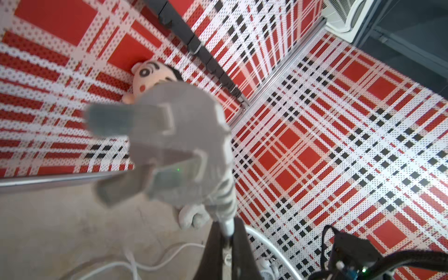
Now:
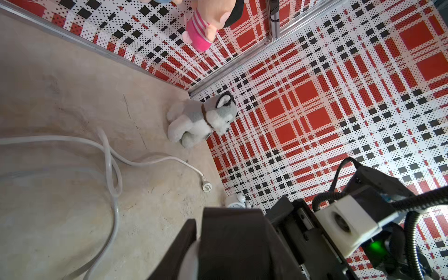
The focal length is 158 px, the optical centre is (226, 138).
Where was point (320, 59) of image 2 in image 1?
[290, 110]
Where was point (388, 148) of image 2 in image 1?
[382, 165]
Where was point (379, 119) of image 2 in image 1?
[360, 142]
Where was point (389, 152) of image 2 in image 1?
[384, 168]
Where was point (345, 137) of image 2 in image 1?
[339, 167]
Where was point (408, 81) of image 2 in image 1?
[367, 104]
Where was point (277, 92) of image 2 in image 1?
[265, 145]
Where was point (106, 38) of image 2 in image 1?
[117, 163]
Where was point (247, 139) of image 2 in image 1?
[253, 195]
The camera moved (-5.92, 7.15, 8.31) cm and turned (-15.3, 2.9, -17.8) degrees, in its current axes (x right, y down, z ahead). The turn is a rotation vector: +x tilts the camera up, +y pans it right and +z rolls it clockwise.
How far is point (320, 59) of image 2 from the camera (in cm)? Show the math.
Same point in image 1: (290, 110)
Lens distortion: small, but non-square pixels can throw off triangulation
Estimated depth ≈ 64.2 cm
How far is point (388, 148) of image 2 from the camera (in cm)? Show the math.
Same point in image 1: (382, 165)
Lens distortion: small
Without the rotation = (382, 165) rotated by (15.3, -2.9, 17.8) degrees = (353, 164)
Parallax in x = 353 - 388 = -35 px
Pixels from centre = 353 - 226 = 127 px
Depth = (focal length × move right - pixels from centre × move ahead) / parallax = (158 × (-5.92) - 127 × 8.31) / (-35) = (-935.36 - 1055.37) / (-35) = -1990.73 / (-35) = 56.9 cm
